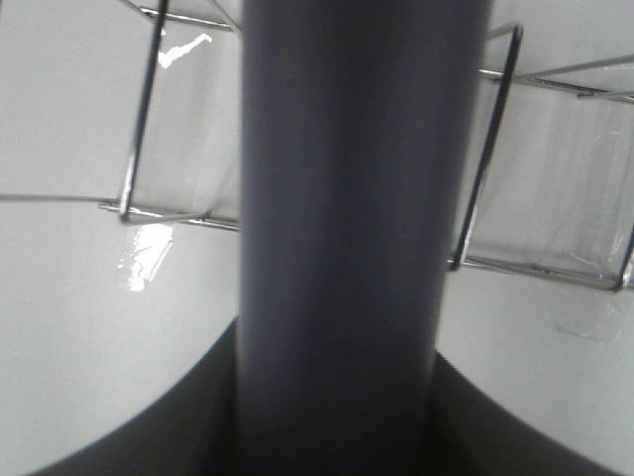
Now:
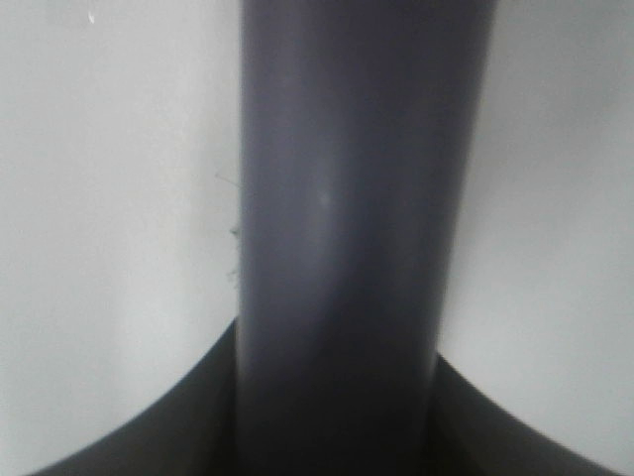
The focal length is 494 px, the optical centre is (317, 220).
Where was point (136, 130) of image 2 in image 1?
[169, 354]
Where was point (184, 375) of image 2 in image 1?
on the gripper
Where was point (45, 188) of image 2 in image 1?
[91, 398]
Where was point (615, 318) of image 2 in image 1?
out of view
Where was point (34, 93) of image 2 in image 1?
[97, 329]
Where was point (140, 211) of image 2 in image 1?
hidden
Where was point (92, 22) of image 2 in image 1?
[149, 283]
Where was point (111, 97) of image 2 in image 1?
[154, 332]
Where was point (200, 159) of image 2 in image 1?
hidden
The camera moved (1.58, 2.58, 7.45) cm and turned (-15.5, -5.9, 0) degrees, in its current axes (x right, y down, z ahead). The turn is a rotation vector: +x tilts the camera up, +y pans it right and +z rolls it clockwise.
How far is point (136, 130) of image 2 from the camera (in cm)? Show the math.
Match in image 1: (169, 354)
Lens distortion: small
Without the rotation = (169, 354) rotated by (15.5, 5.9, 0) degrees = (227, 216)
Shift in x = 227 - 136 = 91 px
Pixels from centre = 227 - 317 = -90 px
Depth = (focal length * move right - pixels from centre * move ahead) / shift = (494 * 1.58 - (-90) * 7.45) / 91 = (780.52 - (-670.5)) / 91 = 1451.02 / 91 = 15.9 cm
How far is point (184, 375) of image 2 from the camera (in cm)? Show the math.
Match in image 1: it moves with the camera, so can't triangulate
Estimated depth ≈ 8.7 cm
